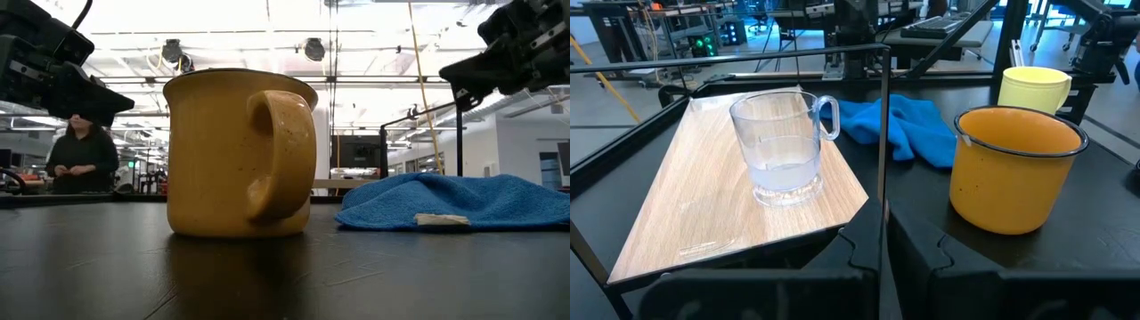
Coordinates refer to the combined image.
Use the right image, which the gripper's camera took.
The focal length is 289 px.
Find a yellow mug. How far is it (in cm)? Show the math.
Location: (1033, 87)
Edge pixels: (1001, 83), (1069, 93)
Size in the image = √((1069 - 1001)² + (93 - 83)²) = 69 px
Physical size ≈ 10.2 cm
Distance from the camera = focal length · physical size / size in the image = 289 · 10.2 / 69 = 42.7 cm
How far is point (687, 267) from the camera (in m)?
0.215
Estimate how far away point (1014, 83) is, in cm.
42.5
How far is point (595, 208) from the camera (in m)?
0.345
